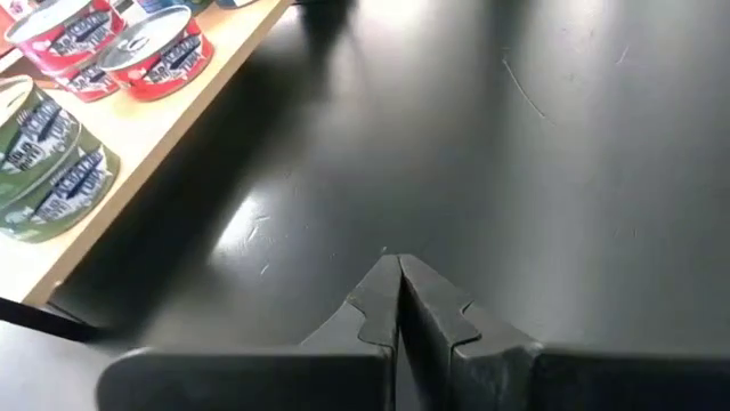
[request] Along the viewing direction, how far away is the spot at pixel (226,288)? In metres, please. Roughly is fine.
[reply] 0.23 m
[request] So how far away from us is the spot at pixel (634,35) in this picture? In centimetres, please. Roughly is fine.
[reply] 24 cm
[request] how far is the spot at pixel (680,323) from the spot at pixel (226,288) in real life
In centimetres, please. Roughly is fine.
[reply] 23 cm
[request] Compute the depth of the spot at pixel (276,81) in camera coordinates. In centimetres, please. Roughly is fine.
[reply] 35 cm
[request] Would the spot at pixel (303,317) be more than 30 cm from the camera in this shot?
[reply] no
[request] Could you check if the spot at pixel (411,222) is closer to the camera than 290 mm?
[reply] yes
